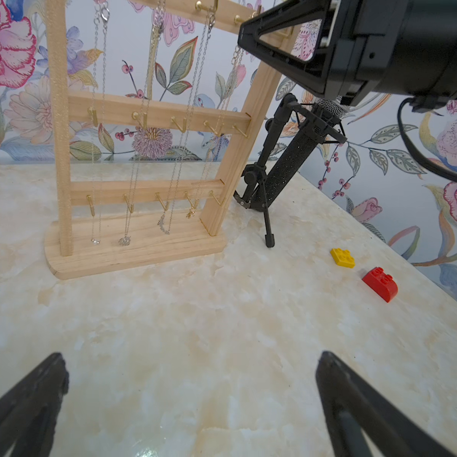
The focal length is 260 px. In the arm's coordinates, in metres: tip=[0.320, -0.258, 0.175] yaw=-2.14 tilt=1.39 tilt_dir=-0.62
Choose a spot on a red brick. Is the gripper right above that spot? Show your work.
Red brick: pixel (380, 283)
Where the gripper would land: below the image
Error right in the image ~ 0.354 m
Error up in the image ~ 0.230 m
Image right, in the arm's axes = (cos(yaw), sin(yaw)) = (cos(-2.14), sin(-2.14)) = (-0.539, -0.842)
Image up, in the arm's axes = (-sin(yaw), cos(yaw)) = (0.842, -0.539)
Move = error right * image right + error up * image up = 0.354 * (-0.539, -0.842) + 0.230 * (0.842, -0.539) = (0.003, -0.422) m
Target = tip + move = (0.320, -0.258) + (0.003, -0.422) = (0.323, -0.680) m
Distance to move = sqrt(0.003**2 + (-0.422)**2) = 0.422 m
Lined up (within 0.02 m)? 0.422 >= 0.02, so no
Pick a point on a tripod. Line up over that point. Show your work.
Tripod: pixel (286, 170)
Where the gripper would land: below the image
Error right in the image ~ 0.190 m
Error up in the image ~ 0.373 m
Image right, in the arm's axes = (cos(yaw), sin(yaw)) = (cos(-2.14), sin(-2.14)) = (-0.539, -0.842)
Image up, in the arm's axes = (-sin(yaw), cos(yaw)) = (0.842, -0.539)
Move = error right * image right + error up * image up = 0.190 * (-0.539, -0.842) + 0.373 * (0.842, -0.539) = (0.212, -0.361) m
Target = tip + move = (0.320, -0.258) + (0.212, -0.361) = (0.532, -0.619) m
Distance to move = sqrt(0.212**2 + (-0.361)**2) = 0.419 m
Lined up to begin with (within 0.02 m)? 0.419 >= 0.02, so no
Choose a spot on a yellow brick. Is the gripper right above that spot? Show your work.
Yellow brick: pixel (342, 257)
Where the gripper would land: below the image
Error right in the image ~ 0.309 m
Error up in the image ~ 0.277 m
Image right, in the arm's axes = (cos(yaw), sin(yaw)) = (cos(-2.14), sin(-2.14)) = (-0.539, -0.842)
Image up, in the arm's axes = (-sin(yaw), cos(yaw)) = (0.842, -0.539)
Move = error right * image right + error up * image up = 0.309 * (-0.539, -0.842) + 0.277 * (0.842, -0.539) = (0.067, -0.409) m
Target = tip + move = (0.320, -0.258) + (0.067, -0.409) = (0.387, -0.667) m
Distance to move = sqrt(0.067**2 + (-0.409)**2) = 0.414 m
Lined up (within 0.02 m)? 0.414 >= 0.02, so no
